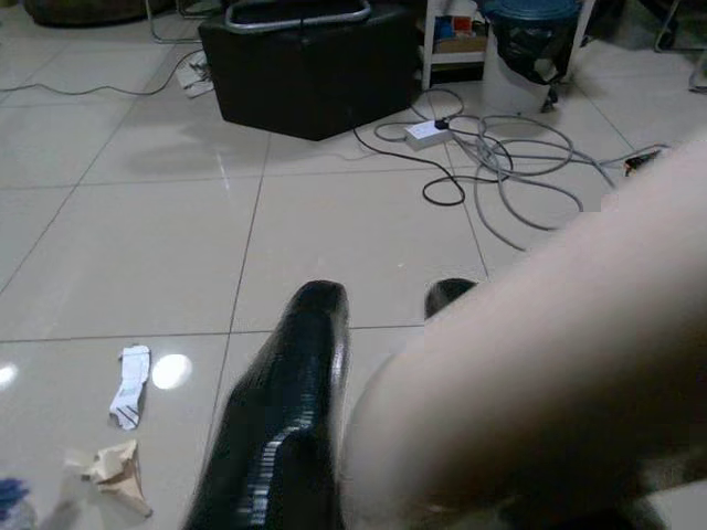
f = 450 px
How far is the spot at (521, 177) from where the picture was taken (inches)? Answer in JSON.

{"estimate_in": 48.1}

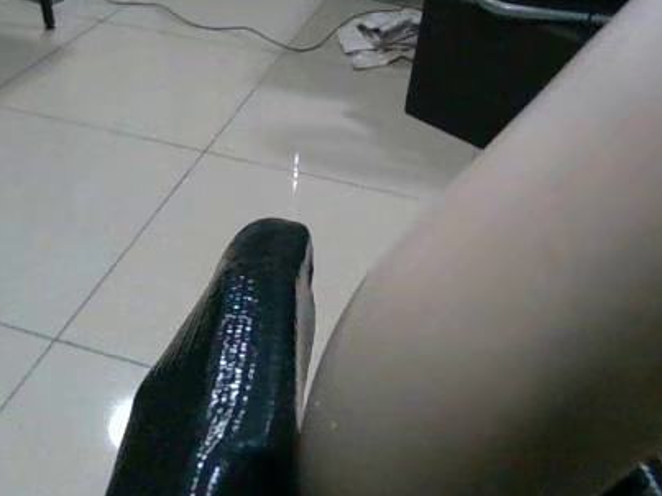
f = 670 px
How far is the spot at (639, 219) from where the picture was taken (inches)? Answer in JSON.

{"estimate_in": 2.3}

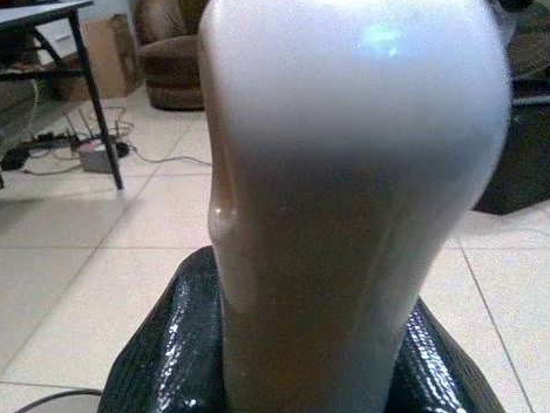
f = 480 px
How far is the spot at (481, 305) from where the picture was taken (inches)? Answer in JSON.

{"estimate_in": 44.4}

